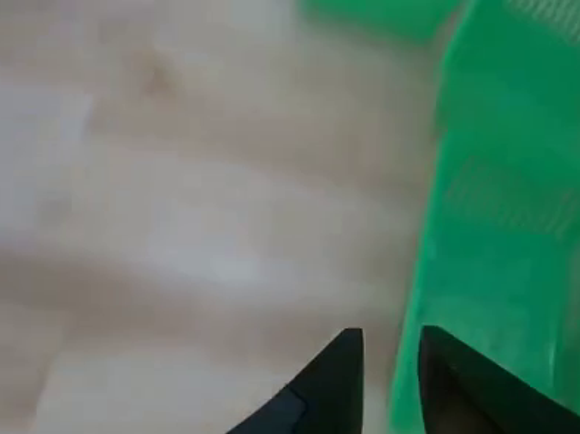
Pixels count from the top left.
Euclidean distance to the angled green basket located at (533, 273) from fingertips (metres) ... 0.190
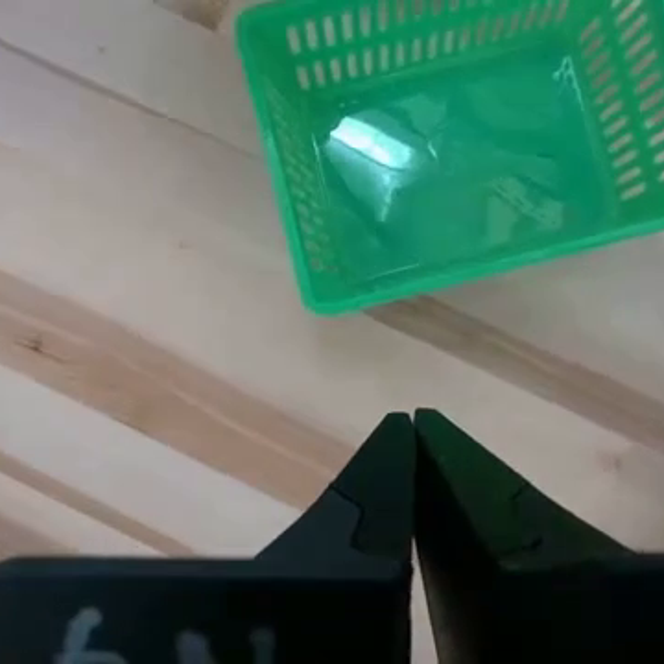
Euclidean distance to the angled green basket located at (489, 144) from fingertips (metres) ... 0.191
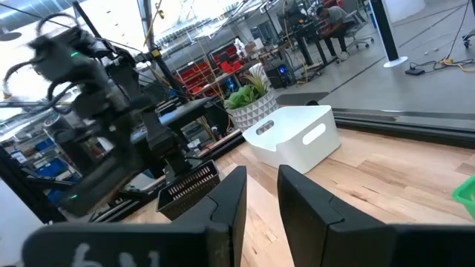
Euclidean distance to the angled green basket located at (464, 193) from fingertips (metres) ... 0.225
